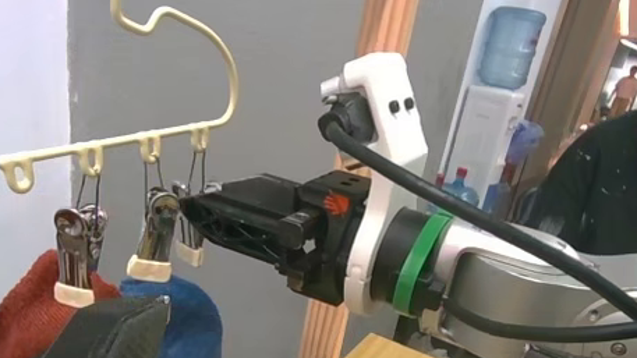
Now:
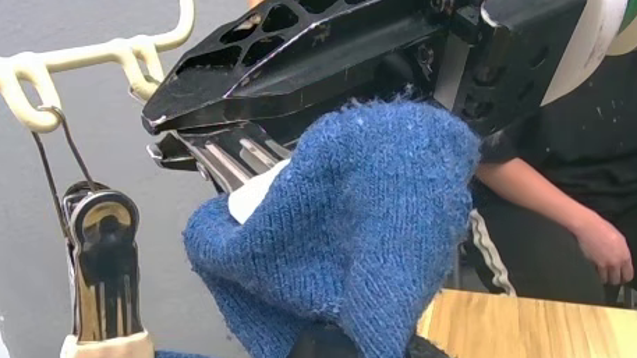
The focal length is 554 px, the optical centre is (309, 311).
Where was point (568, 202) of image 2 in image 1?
hidden
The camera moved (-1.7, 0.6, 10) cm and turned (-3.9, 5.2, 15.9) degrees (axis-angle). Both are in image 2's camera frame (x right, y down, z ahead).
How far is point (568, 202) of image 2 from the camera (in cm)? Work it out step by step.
In image 1: hidden, so can't triangulate
Estimated depth ≈ 88.8 cm
